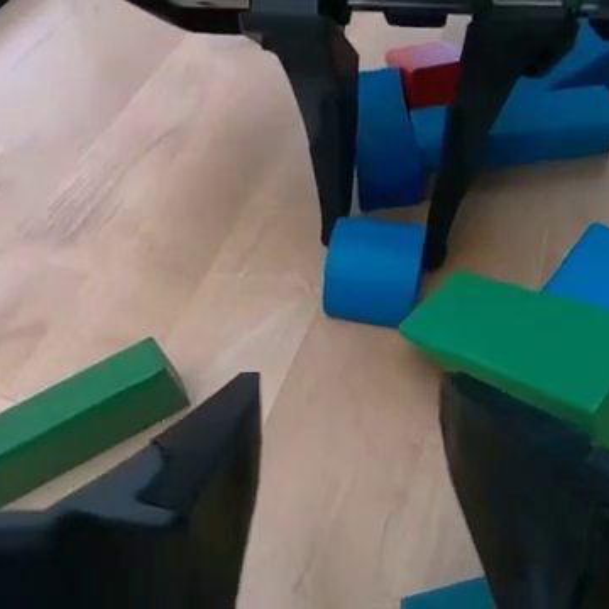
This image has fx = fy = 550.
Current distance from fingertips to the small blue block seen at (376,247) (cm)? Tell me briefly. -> roughly 8.2 cm
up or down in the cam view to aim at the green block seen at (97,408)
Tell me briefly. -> Shift down.
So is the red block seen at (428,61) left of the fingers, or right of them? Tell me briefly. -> I'm going with right.
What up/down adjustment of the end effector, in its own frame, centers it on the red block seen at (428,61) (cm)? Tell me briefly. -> Approximately 7.5 cm up.
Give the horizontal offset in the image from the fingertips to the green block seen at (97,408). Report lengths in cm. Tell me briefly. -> 6.7 cm to the left, roughly.
